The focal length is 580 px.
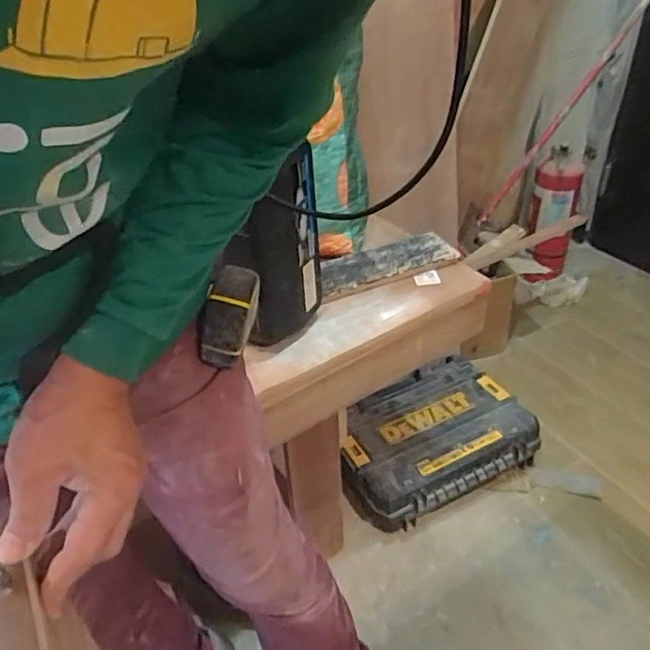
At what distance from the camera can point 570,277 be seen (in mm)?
1813

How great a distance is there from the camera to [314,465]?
38.86 inches

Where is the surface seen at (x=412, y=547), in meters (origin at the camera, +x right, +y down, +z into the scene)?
(0.179, 0.454, 1.181)

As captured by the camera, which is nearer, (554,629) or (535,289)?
(554,629)

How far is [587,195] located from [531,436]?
101.5 centimetres

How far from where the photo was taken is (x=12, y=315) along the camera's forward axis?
13.27 inches

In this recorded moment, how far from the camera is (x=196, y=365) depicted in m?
0.504

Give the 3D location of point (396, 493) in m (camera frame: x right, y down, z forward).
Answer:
(0.141, 0.334, 1.147)

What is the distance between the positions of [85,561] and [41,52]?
0.303 m

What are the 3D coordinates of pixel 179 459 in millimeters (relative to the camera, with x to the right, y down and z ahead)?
(-128, 118, 508)

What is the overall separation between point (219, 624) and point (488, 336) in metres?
0.985

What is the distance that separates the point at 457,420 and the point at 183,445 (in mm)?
889

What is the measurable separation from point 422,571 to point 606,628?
331mm

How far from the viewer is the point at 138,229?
0.368 meters

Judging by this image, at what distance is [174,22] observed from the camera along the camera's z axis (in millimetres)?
188

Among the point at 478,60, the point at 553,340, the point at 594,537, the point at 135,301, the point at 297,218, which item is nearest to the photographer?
the point at 135,301

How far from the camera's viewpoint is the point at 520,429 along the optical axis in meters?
1.262

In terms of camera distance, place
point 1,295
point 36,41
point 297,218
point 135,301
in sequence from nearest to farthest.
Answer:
point 36,41 → point 1,295 → point 135,301 → point 297,218

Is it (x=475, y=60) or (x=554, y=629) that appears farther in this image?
(x=475, y=60)

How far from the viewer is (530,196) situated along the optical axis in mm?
1734

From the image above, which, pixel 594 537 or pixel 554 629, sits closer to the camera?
pixel 554 629

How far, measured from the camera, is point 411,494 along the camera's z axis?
1157mm

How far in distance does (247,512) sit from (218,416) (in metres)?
0.120
